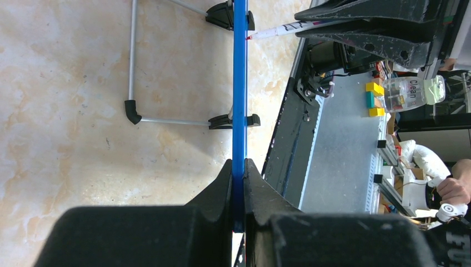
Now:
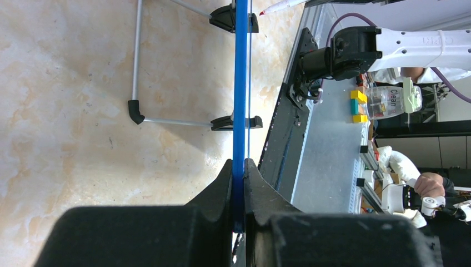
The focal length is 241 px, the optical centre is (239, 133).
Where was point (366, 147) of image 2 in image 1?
[384, 142]
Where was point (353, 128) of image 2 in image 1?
[369, 122]
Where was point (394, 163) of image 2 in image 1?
[418, 158]
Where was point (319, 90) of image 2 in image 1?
[330, 83]
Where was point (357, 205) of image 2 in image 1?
[375, 202]
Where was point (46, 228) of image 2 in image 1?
[45, 228]
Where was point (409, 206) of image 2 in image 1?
[432, 202]
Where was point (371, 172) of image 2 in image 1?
[390, 167]
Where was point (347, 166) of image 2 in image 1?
[363, 162]
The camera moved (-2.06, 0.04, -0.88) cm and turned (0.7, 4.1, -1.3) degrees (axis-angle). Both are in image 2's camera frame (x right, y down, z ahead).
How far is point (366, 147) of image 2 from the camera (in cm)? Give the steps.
In image 1: (384, 142)
Lens distortion: small
With the camera's turn undone = (384, 142) rotated by (-0.7, -4.1, 1.3) degrees = (361, 148)
Disparity in x = 361 - 366 = -5 px, too small to triangulate
Estimated depth: about 86.0 cm
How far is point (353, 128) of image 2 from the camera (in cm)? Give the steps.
In image 1: (369, 122)
Lens distortion: small
With the camera's turn undone = (369, 122) rotated by (-0.7, -4.1, 1.3) degrees = (348, 128)
Disparity in x = 348 - 353 = -5 px, too small to triangulate
Estimated depth: about 81.9 cm
